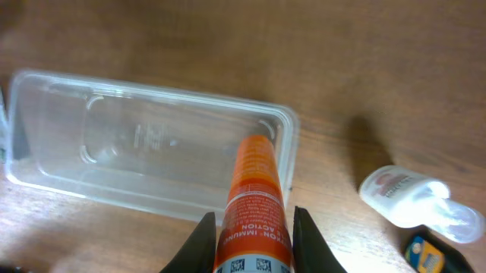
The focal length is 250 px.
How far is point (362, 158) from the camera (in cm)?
33.8
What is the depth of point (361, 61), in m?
0.33
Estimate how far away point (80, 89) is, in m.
0.37
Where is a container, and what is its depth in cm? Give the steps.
Position in the image: (130, 144)
Edge pixels: (139, 210), (158, 87)
Size in the image = sqrt((158 - 139)**2 + (210 - 87)**2) = 124 px
Real size ~ 18.7 cm
Distance = focal length * real size / size in the image = 250 * 18.7 / 124 = 37.7 cm
